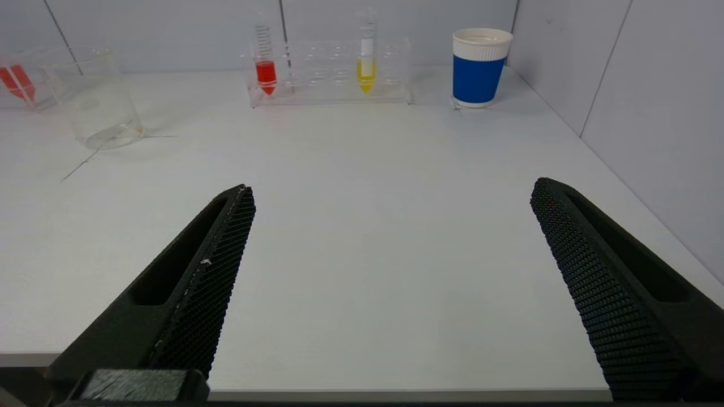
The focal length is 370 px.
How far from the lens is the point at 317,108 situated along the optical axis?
1.747ft

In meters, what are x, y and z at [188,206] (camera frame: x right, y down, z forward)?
(-0.171, -0.002, 0.358)

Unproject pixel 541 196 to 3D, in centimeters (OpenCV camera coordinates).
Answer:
(5.8, -0.4, 12.0)

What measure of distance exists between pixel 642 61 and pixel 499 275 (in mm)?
250

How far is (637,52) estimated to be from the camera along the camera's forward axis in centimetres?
34.5

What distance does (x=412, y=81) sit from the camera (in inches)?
23.92

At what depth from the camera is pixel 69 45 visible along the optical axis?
65.2cm

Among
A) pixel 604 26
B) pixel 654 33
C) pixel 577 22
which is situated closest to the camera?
pixel 654 33

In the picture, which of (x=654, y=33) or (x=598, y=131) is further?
(x=598, y=131)

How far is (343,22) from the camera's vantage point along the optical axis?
2.075ft

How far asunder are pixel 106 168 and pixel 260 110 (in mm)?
207

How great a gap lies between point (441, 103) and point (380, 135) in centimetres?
13.4

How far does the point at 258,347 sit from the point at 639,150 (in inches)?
14.87

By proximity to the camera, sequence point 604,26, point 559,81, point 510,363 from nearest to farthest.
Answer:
1. point 510,363
2. point 604,26
3. point 559,81

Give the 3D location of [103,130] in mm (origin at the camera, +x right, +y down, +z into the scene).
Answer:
(-314, -94, 438)

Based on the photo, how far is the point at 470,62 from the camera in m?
0.477

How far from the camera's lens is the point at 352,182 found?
0.383 metres

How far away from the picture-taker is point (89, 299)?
27.1 centimetres

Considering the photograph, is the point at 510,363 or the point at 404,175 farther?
the point at 404,175

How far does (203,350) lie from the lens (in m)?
0.085

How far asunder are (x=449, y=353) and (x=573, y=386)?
0.235 feet

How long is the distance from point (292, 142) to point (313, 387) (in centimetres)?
30.9

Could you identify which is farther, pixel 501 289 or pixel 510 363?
pixel 501 289
